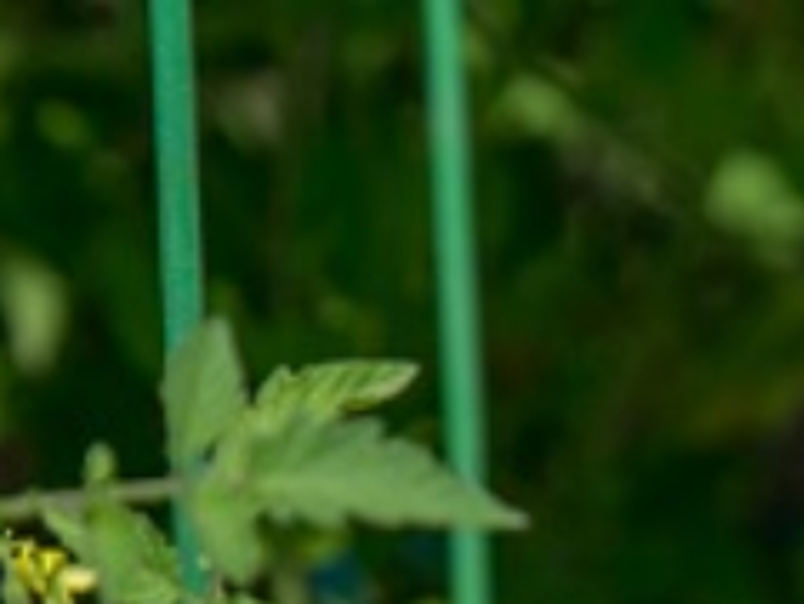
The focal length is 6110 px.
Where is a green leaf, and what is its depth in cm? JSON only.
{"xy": [351, 478], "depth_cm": 82.6}
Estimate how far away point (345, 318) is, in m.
1.332
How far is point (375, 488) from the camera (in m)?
0.822
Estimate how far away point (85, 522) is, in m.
0.879
